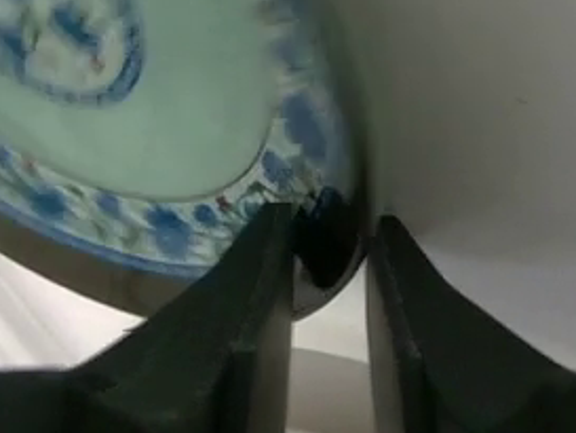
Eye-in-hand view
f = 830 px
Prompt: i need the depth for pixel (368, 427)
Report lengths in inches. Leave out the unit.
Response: 7.8

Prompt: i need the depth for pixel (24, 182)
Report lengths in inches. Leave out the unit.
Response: 7.7

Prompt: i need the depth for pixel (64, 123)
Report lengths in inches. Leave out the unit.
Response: 6.8

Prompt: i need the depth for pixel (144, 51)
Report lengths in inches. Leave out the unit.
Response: 5.7

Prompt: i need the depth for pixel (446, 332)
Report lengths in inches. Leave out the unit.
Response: 3.6

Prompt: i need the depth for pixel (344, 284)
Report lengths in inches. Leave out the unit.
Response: 6.3

